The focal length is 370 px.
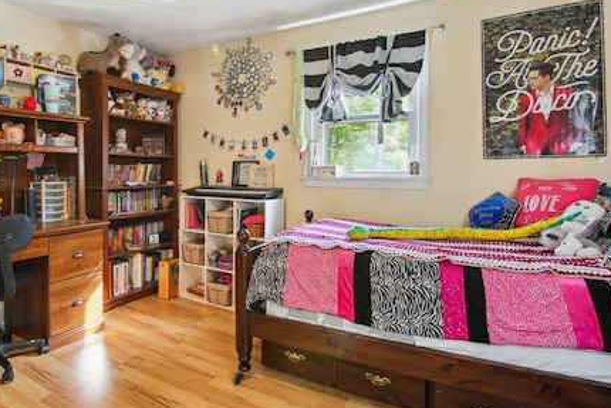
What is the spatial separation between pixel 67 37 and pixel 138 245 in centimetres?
197

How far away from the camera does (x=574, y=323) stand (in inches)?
63.9

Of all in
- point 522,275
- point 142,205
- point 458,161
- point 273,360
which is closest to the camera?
point 522,275

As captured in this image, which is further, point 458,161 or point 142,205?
point 142,205

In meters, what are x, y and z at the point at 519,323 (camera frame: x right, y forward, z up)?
(0.85, 1.69, -0.47)

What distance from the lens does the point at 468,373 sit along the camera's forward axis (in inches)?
69.9

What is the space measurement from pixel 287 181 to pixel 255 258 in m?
1.23

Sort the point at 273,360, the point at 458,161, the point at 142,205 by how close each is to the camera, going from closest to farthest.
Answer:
the point at 273,360, the point at 458,161, the point at 142,205

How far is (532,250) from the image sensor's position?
212cm

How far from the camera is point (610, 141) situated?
8.26ft

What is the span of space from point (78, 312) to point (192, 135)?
6.46 ft

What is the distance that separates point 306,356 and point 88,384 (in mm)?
1236

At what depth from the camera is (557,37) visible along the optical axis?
2530 millimetres

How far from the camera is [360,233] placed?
2.31 metres

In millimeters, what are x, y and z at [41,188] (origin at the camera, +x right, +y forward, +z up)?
(-1951, 2459, 113)

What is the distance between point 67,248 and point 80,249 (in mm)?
95

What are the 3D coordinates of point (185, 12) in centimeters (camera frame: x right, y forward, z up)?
(-98, 274, 156)

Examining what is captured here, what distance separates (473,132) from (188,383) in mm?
2484

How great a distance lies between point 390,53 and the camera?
2850 mm

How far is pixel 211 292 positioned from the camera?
3.27 meters

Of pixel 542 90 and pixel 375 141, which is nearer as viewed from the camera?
pixel 542 90

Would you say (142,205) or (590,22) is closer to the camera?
(590,22)

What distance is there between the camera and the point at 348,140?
10.4 feet
